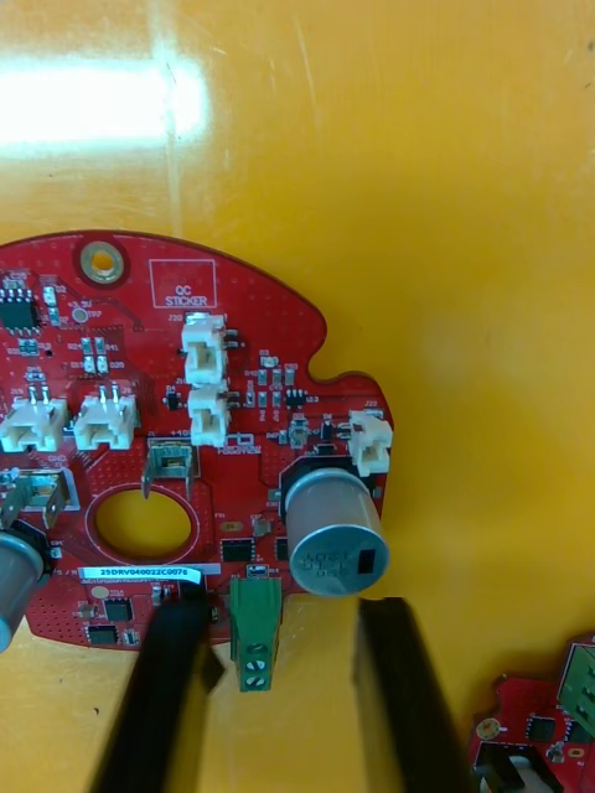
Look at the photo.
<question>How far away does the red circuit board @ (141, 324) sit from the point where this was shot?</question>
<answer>2.9 in</answer>
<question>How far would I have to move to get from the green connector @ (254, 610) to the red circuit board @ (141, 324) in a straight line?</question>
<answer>2.4 in</answer>
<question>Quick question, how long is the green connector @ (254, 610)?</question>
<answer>0.8 in</answer>
